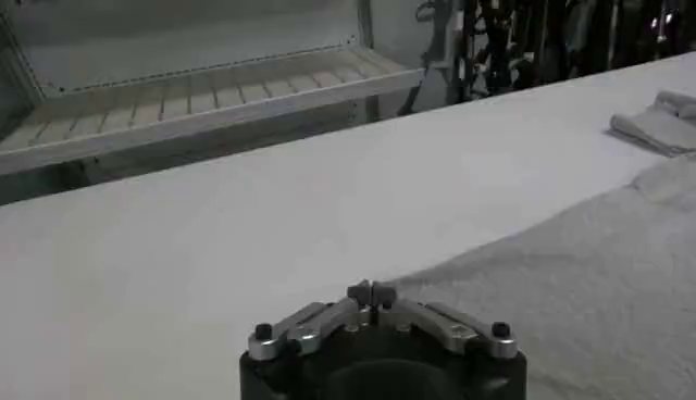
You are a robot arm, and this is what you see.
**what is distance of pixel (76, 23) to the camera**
0.872m

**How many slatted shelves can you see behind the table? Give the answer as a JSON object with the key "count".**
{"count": 1}

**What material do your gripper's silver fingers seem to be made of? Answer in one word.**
Metal

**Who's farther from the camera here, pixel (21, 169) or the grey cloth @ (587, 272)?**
pixel (21, 169)

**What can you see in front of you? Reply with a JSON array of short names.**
["white table", "spread-out grey cloth", "folded grey cloth", "slatted shelf", "gripper"]

